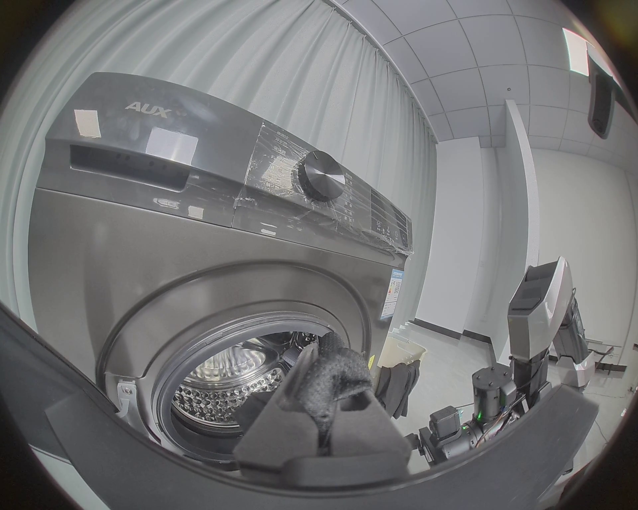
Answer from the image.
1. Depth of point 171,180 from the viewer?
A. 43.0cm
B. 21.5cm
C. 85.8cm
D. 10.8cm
D
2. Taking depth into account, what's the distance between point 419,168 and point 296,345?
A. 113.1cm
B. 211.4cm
B
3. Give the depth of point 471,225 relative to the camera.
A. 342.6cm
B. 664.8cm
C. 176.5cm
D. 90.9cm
C
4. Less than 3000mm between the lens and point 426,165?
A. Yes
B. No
A
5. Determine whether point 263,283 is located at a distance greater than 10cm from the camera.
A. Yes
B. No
A
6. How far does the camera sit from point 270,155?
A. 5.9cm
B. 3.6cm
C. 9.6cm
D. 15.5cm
D
